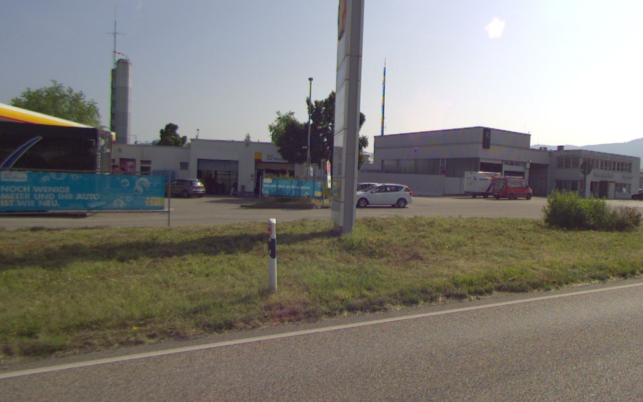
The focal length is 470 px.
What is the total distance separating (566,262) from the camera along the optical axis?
28.5 ft

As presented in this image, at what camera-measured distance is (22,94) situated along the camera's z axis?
3153 inches

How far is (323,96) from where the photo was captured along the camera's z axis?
4249 cm

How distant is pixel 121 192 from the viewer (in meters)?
14.4

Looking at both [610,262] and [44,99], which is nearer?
[610,262]

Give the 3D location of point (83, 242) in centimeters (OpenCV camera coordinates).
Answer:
(-462, 78, 996)

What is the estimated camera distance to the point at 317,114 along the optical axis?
42192mm

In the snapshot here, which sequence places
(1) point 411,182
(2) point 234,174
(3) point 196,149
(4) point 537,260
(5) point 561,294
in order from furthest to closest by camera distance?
1. (1) point 411,182
2. (2) point 234,174
3. (3) point 196,149
4. (4) point 537,260
5. (5) point 561,294

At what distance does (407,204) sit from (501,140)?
35272mm

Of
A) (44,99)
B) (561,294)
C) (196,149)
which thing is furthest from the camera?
(44,99)

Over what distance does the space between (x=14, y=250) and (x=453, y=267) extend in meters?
7.88

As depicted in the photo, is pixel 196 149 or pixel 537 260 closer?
pixel 537 260

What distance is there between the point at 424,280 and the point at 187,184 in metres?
34.4

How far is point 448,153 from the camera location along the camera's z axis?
205 feet

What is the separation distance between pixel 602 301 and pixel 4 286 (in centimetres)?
798

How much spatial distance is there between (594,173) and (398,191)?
4806 cm

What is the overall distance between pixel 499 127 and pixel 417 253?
56427mm

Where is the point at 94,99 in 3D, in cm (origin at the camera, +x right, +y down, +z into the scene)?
(-3530, -1531, 7895)

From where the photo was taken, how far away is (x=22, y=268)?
7.27m

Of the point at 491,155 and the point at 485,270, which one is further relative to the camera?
the point at 491,155

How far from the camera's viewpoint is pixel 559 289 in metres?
7.43

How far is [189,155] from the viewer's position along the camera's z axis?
4467 cm

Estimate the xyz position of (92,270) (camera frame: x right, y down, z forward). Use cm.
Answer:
(-336, 100, 753)
